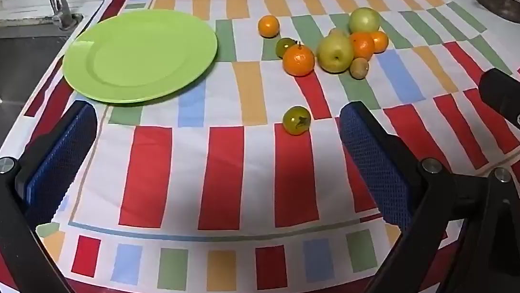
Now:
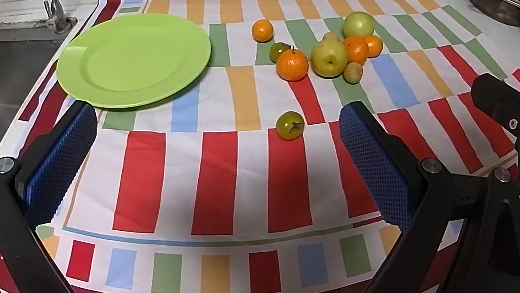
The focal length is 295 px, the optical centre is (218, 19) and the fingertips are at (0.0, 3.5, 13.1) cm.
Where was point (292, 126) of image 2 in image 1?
[298, 121]
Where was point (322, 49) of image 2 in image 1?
[328, 44]
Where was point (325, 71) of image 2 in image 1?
[332, 66]
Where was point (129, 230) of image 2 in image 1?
[135, 225]
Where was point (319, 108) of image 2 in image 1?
[325, 103]
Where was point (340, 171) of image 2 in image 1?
[346, 166]
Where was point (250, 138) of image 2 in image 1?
[256, 133]
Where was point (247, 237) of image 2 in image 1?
[254, 231]
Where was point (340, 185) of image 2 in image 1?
[347, 180]
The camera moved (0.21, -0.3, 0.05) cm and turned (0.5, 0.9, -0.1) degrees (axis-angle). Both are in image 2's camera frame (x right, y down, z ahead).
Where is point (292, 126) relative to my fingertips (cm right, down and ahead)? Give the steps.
Same point in image 1: (298, 121)
Lens distortion: small
Corrected for the turn = (298, 121) rotated by (-0.5, -0.9, 0.1) degrees = (293, 124)
Shift in y = 124 - 126 = -2 px, too small to triangulate
Estimated depth: about 27.0 cm
Right of the camera: about 7.3 cm
Down from the camera: about 10.5 cm
Offset = (right, down, depth) - fingertips = (7.3, 10.5, 27.0) - (0.0, 3.5, 13.1) = (7.3, 7.0, 13.9) cm
Between the fingers? no
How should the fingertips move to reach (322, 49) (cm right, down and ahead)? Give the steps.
Same point in image 1: (328, 44)
Lens distortion: small
Corrected for the turn = (328, 44) rotated by (-0.5, -0.9, 0.1) degrees = (323, 47)
Shift in y = 47 - 49 = -2 px, too small to triangulate
Estimated depth: about 35.1 cm
Right of the camera: about 13.0 cm
Down from the camera: about 3.7 cm
Offset = (right, down, depth) - fingertips = (13.0, 3.7, 35.1) - (0.0, 3.5, 13.1) = (13.0, 0.2, 22.0) cm
Between the fingers? no
